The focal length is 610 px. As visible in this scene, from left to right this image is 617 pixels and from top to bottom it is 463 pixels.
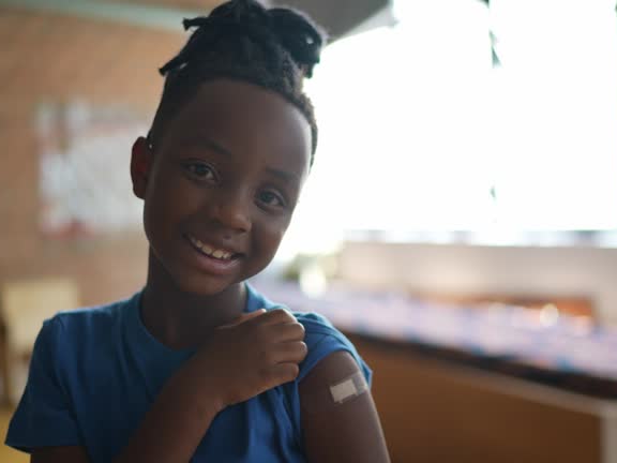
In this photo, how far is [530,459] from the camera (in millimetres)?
1926

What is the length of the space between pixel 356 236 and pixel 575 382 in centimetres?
336

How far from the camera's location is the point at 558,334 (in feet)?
8.51

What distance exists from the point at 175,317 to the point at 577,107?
2.31 metres

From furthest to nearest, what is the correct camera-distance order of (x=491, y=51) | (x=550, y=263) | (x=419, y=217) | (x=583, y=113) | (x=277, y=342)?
(x=550, y=263), (x=419, y=217), (x=491, y=51), (x=583, y=113), (x=277, y=342)

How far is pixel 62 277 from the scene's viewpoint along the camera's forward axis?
4.54 metres

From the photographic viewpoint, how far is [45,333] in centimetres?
69

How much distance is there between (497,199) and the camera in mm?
2725

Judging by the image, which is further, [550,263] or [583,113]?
[550,263]

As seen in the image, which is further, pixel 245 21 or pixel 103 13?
pixel 103 13

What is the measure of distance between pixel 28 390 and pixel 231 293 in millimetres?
259

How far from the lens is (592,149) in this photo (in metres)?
1.67

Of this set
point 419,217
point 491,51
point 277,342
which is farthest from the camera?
point 419,217

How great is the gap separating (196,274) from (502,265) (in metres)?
4.03

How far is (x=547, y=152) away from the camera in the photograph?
3.01 meters

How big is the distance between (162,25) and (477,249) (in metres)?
3.02

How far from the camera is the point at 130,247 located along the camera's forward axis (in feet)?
15.3

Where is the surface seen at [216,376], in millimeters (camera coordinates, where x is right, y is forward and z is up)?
(-85, 564, -134)

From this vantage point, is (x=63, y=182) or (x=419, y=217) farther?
(x=63, y=182)

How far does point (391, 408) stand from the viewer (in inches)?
79.7

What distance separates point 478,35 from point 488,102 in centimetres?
64

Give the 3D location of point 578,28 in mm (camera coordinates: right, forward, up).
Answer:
(715, 1655, 537)

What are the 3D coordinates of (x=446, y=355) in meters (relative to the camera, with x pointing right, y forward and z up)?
(0.53, 2.39, -0.48)
